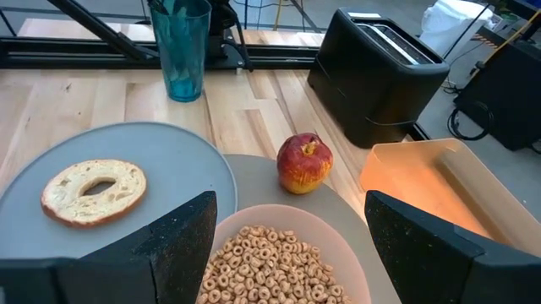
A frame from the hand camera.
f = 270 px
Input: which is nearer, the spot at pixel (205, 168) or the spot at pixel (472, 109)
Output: the spot at pixel (205, 168)
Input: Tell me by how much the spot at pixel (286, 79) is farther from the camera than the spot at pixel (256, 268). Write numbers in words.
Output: thirty-three centimetres
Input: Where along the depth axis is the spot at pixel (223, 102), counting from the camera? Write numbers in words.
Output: fifty-one centimetres
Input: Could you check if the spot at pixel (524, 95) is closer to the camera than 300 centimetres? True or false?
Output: true
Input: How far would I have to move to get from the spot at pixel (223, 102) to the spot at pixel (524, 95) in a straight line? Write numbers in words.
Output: two hundred thirty-two centimetres
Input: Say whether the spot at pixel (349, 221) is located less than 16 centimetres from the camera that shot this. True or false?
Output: false
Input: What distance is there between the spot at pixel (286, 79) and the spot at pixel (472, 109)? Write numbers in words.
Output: two hundred twenty-two centimetres
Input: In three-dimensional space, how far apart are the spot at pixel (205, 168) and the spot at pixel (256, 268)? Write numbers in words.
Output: seventeen centimetres
